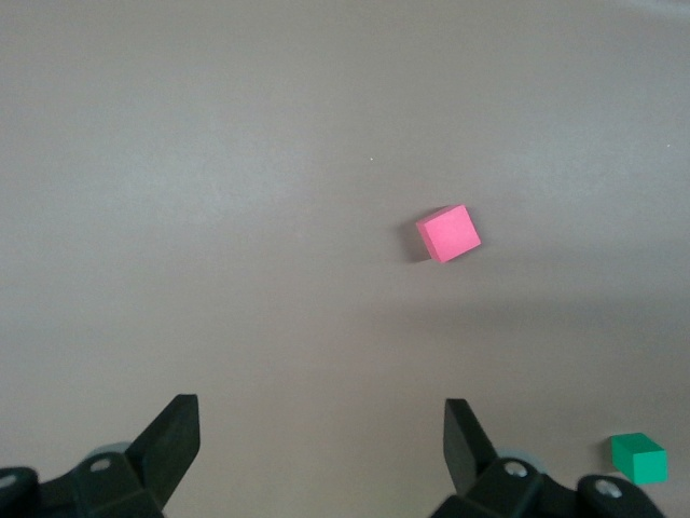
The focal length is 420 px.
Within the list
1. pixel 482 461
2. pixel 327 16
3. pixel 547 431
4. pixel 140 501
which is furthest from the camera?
pixel 547 431

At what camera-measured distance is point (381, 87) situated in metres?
0.588

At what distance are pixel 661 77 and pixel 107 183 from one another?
2.650ft

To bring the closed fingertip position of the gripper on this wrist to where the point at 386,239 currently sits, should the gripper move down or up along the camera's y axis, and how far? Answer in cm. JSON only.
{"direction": "up", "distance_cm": 9.9}

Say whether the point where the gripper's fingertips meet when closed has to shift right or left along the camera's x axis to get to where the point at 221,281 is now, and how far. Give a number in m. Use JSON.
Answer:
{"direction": "left", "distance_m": 0.178}

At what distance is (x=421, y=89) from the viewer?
58.9 cm

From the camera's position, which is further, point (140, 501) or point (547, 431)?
point (547, 431)

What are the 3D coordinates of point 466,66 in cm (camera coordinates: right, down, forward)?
(16.6, -27.8, 58.6)

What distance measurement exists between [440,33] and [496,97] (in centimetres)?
11.9

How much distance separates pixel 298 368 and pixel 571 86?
1.879ft

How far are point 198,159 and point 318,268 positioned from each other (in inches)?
9.14

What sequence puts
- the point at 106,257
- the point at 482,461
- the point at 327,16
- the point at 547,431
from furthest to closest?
1. the point at 547,431
2. the point at 106,257
3. the point at 327,16
4. the point at 482,461

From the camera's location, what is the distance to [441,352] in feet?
2.090

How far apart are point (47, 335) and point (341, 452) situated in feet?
1.583

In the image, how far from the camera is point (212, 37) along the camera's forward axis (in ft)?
1.892

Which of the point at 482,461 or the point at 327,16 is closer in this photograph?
the point at 482,461

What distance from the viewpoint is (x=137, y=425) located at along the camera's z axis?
0.646m

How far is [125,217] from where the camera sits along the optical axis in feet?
1.987

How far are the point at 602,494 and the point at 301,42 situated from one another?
0.617m

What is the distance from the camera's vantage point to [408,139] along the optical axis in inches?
23.53

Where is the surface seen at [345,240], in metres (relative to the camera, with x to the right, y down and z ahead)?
(-0.004, -0.035, 0.614)

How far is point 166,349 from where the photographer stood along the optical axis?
0.631 meters

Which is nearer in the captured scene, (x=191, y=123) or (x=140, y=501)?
(x=140, y=501)

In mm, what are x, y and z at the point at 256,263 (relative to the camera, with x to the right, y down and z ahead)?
(-136, 0, 617)

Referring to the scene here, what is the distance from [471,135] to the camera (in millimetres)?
598

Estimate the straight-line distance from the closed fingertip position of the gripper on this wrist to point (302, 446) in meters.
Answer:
0.542

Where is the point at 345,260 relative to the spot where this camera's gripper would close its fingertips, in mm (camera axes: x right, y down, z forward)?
(6, -67, 454)
